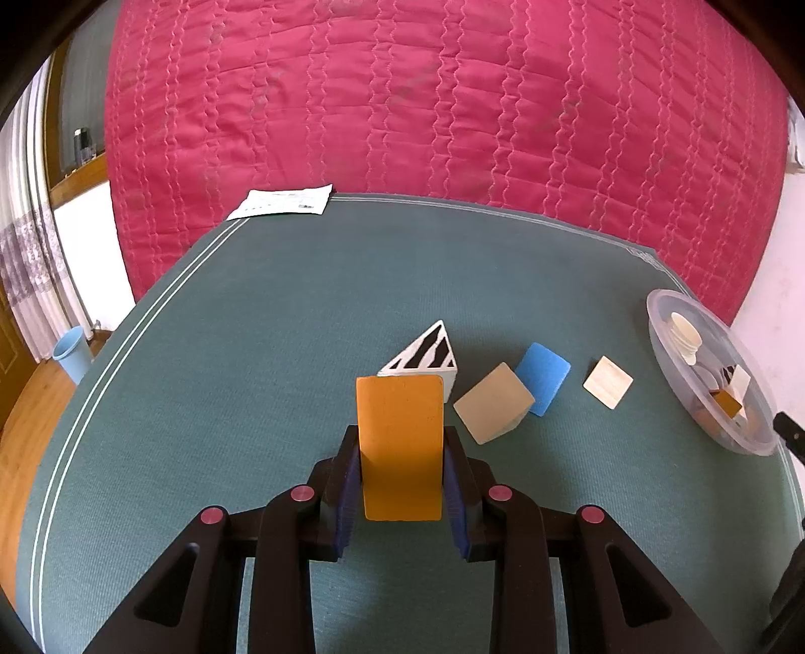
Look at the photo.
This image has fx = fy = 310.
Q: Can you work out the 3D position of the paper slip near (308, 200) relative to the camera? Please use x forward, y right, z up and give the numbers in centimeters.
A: (39.7, -13.9, 22.1)
